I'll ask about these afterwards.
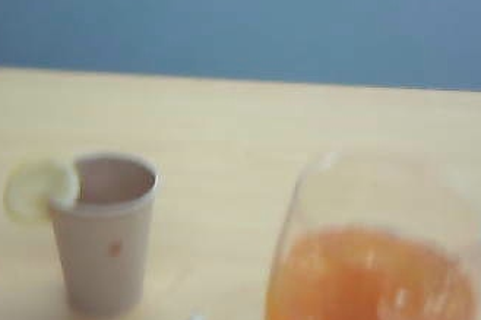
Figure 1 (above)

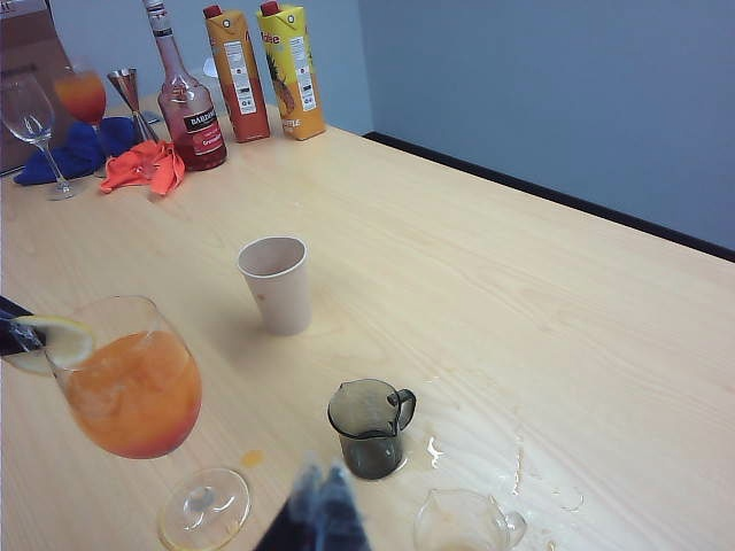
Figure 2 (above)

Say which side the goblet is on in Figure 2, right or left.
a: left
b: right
a
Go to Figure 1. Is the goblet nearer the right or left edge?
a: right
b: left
a
